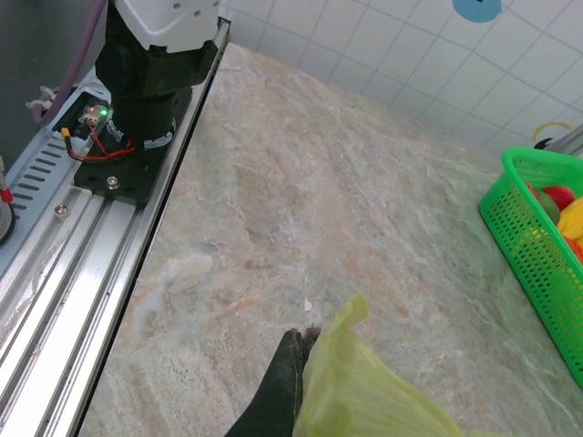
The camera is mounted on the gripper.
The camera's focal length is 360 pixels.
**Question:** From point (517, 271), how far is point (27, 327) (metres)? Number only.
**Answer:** 0.573

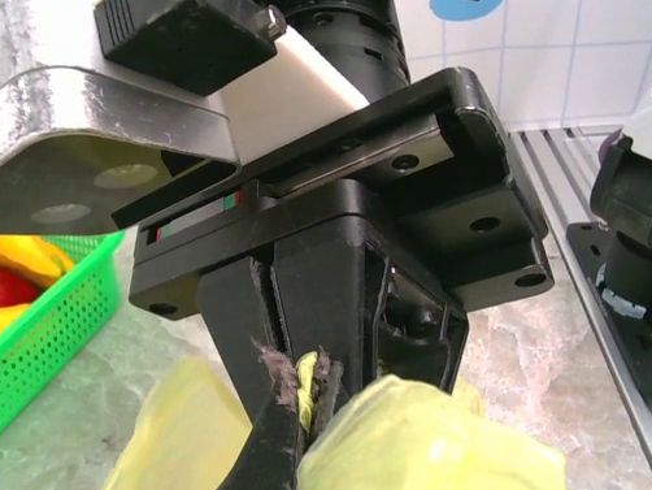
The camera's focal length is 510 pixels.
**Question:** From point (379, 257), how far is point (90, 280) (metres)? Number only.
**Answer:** 0.416

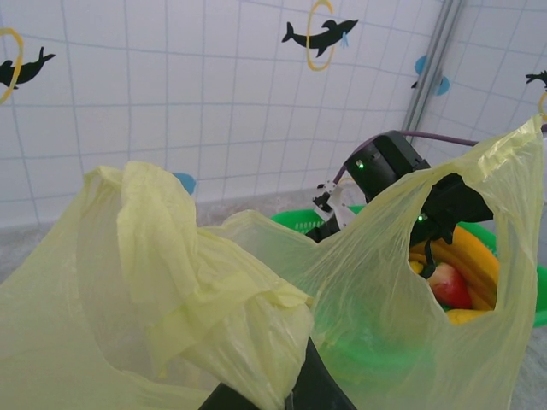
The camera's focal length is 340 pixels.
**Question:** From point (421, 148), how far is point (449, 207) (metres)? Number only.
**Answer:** 0.662

